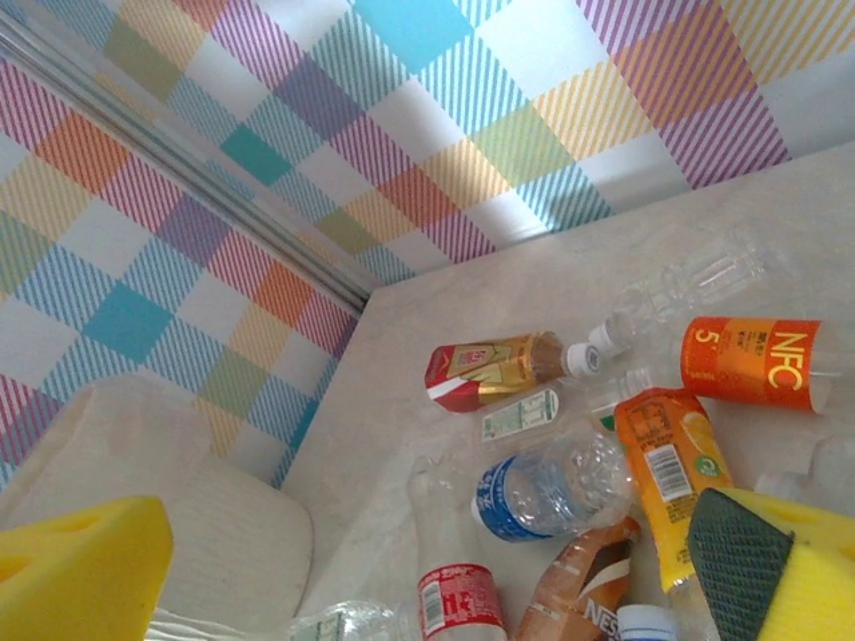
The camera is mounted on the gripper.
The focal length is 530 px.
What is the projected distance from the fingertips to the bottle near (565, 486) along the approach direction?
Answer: about 19.0 cm
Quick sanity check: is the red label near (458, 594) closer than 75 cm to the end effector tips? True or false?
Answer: true
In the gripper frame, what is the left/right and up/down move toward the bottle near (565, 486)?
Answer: right by 9.1 cm / down by 17.3 cm
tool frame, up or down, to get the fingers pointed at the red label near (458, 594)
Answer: down
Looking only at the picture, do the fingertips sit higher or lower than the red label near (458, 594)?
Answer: higher
